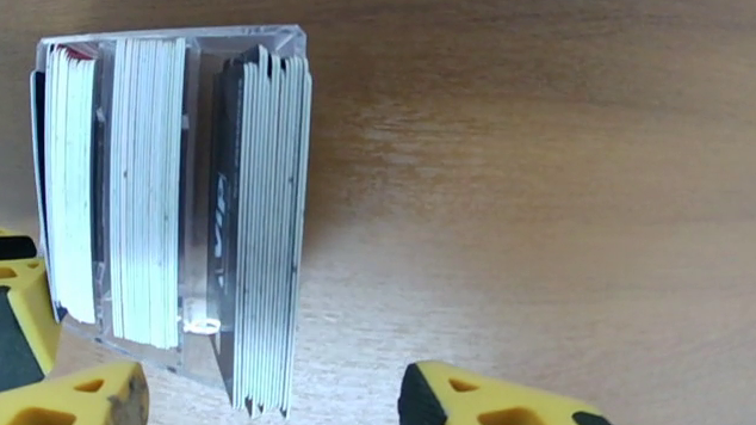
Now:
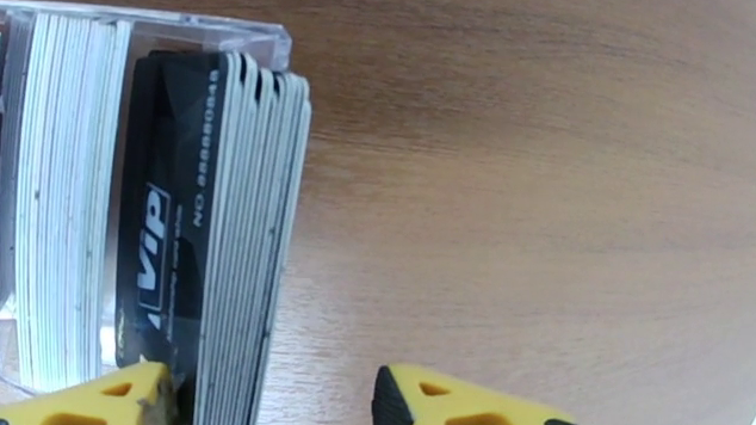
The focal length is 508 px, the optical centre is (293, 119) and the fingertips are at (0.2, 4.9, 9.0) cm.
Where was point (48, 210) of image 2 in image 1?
[134, 186]
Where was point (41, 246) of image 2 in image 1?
[129, 215]
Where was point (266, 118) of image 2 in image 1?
[277, 90]
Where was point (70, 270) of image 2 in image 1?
[152, 232]
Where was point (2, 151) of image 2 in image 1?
[105, 151]
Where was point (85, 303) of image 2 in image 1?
[164, 259]
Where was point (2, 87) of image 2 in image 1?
[101, 101]
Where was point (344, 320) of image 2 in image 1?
[420, 297]
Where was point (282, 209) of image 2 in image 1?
[297, 160]
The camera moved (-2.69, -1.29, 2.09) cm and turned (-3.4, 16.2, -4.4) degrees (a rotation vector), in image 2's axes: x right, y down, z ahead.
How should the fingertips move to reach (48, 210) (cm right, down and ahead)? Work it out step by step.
In image 1: (134, 186)
Lens distortion: too large to triangulate
Depth by eye ≈ 9.4 cm
Right of the camera ≈ -5.1 cm
Down from the camera ≈ 1.9 cm
Offset = (right, down, depth) - fingertips = (-5.1, 1.9, 9.4) - (0.2, 4.9, 9.0) = (-5.3, -3.0, 0.4) cm
Between the fingers? no
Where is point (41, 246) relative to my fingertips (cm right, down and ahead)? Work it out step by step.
In image 1: (129, 215)
Lens distortion: too large to triangulate
Depth by eye ≈ 9.5 cm
Right of the camera ≈ -5.4 cm
Down from the camera ≈ 2.7 cm
Offset = (right, down, depth) - fingertips = (-5.4, 2.7, 9.5) - (0.2, 4.9, 9.0) = (-5.6, -2.2, 0.5) cm
Between the fingers? no
